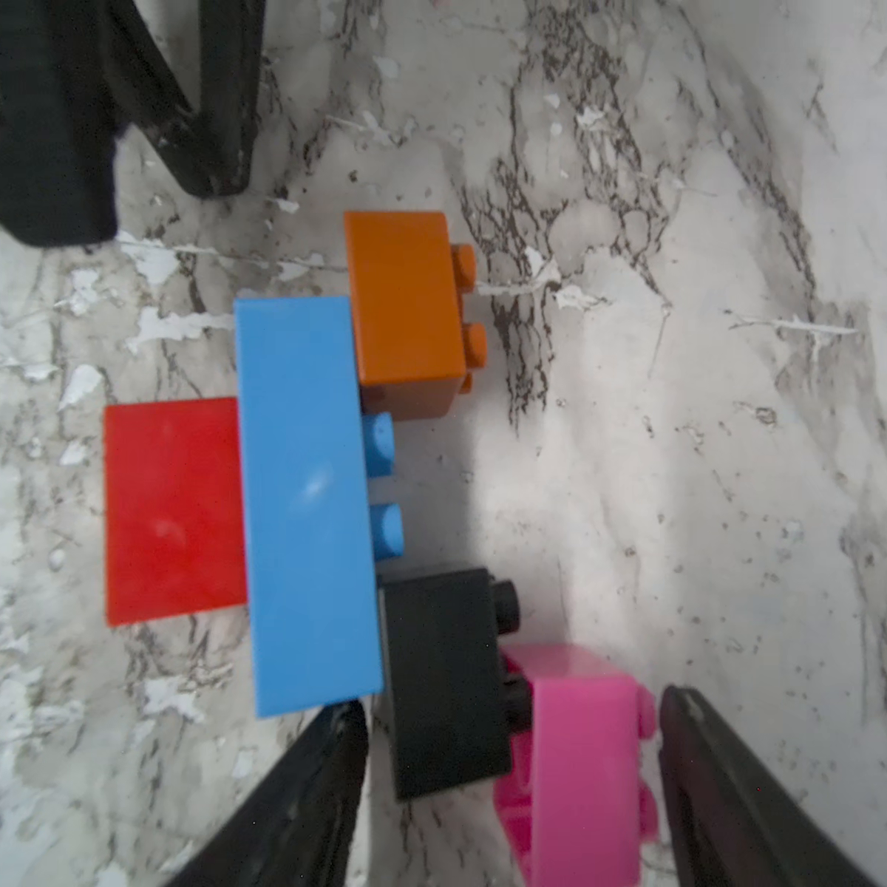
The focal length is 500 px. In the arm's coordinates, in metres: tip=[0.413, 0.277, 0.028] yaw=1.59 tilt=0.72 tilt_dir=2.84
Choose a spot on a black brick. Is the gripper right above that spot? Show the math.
Black brick: at (443, 674)
Spot straight below the gripper: (505, 724)
Error right in the image: about -0.015 m
Error up in the image: about 0.011 m
Image right, in the arm's axes = (cos(yaw), sin(yaw)) = (cos(1.59), sin(1.59)) = (-0.019, 1.000)
Image up, in the arm's axes = (-sin(yaw), cos(yaw)) = (-1.000, -0.019)
Move = error right * image right + error up * image up = -0.015 * (-0.019, 1.000) + 0.011 * (-1.000, -0.019) = (-0.011, -0.015) m
Goal = tip + move = (0.413, 0.277) + (-0.011, -0.015) = (0.402, 0.262) m
Length of the move = sqrt((-0.011)^2 + (-0.015)^2) = 0.019 m
Lined up (within 0.02 m)? 0.019 < 0.02, so yes
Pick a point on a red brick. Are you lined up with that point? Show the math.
Red brick: at (171, 508)
Spot straight below the gripper: (505, 724)
Error right in the image: about -0.057 m
Error up in the image: about 0.036 m
Image right, in the arm's axes = (cos(yaw), sin(yaw)) = (cos(1.59), sin(1.59)) = (-0.019, 1.000)
Image up, in the arm's axes = (-sin(yaw), cos(yaw)) = (-1.000, -0.019)
Move = error right * image right + error up * image up = -0.057 * (-0.019, 1.000) + 0.036 * (-1.000, -0.019) = (-0.035, -0.058) m
Goal = tip + move = (0.413, 0.277) + (-0.035, -0.058) = (0.378, 0.219) m
Length of the move = sqrt((-0.035)^2 + (-0.058)^2) = 0.068 m
Lined up (within 0.02 m)? 0.068 >= 0.02, so no
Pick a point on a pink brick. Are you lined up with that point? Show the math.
Pink brick: at (580, 753)
Spot straight below the gripper: (505, 724)
Error right in the image: about 0.007 m
Error up in the image: about 0.001 m
Image right, in the arm's axes = (cos(yaw), sin(yaw)) = (cos(1.59), sin(1.59)) = (-0.019, 1.000)
Image up, in the arm's axes = (-sin(yaw), cos(yaw)) = (-1.000, -0.019)
Move = error right * image right + error up * image up = 0.007 * (-0.019, 1.000) + 0.001 * (-1.000, -0.019) = (-0.001, 0.007) m
Goal = tip + move = (0.413, 0.277) + (-0.001, 0.007) = (0.412, 0.284) m
Length of the move = sqrt((-0.001)^2 + 0.007^2) = 0.007 m
Lined up (within 0.02 m)? 0.007 < 0.02, so yes
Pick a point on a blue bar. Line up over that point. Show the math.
Blue bar: at (302, 499)
Spot straight below the gripper: (505, 724)
Error right in the image: about -0.038 m
Error up in the image: about 0.038 m
Image right, in the arm's axes = (cos(yaw), sin(yaw)) = (cos(1.59), sin(1.59)) = (-0.019, 1.000)
Image up, in the arm's axes = (-sin(yaw), cos(yaw)) = (-1.000, -0.019)
Move = error right * image right + error up * image up = -0.038 * (-0.019, 1.000) + 0.038 * (-1.000, -0.019) = (-0.037, -0.039) m
Goal = tip + move = (0.413, 0.277) + (-0.037, -0.039) = (0.376, 0.238) m
Length of the move = sqrt((-0.037)^2 + (-0.039)^2) = 0.054 m
Lined up before the move (within 0.02 m)? 0.054 >= 0.02, so no
